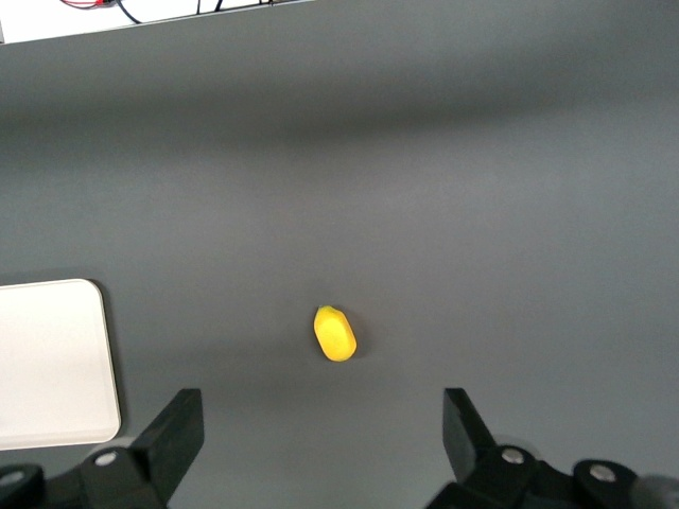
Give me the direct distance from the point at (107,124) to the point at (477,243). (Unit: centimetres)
54.3
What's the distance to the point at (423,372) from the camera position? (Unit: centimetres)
59.3
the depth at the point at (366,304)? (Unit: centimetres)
58.9
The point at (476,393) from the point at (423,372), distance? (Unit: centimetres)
8.1
